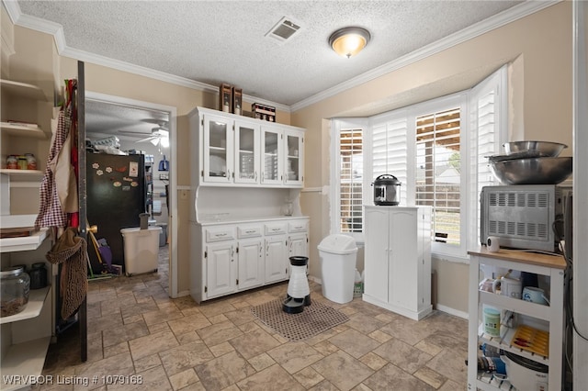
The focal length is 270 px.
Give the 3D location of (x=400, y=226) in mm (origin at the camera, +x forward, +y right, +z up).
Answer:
(2783, 1111, -322)

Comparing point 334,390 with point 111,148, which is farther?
point 111,148

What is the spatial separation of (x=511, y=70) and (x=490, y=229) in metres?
1.37

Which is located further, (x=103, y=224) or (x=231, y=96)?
(x=103, y=224)

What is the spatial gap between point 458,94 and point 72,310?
12.8ft

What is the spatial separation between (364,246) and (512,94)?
214 cm

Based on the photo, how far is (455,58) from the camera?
241 cm

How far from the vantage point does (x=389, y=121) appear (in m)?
3.38

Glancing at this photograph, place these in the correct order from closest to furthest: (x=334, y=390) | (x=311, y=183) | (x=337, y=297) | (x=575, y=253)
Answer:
(x=575, y=253)
(x=334, y=390)
(x=337, y=297)
(x=311, y=183)

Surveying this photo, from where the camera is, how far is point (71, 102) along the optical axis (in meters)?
2.11

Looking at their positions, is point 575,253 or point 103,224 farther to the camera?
point 103,224

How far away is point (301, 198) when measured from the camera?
13.5ft

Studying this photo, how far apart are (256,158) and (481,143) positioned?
8.23 feet

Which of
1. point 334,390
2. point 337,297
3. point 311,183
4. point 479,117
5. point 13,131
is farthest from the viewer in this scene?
point 311,183

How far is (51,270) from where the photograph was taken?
7.28ft

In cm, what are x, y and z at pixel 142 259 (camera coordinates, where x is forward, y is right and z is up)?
(430, -244, -103)

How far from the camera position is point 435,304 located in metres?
2.90

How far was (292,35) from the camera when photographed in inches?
92.4

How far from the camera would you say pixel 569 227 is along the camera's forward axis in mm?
1401

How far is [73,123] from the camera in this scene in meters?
2.08

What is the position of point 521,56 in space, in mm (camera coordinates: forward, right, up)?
(2055, 1758, 1076)

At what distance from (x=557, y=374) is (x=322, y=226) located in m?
2.63

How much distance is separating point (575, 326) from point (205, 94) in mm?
3862
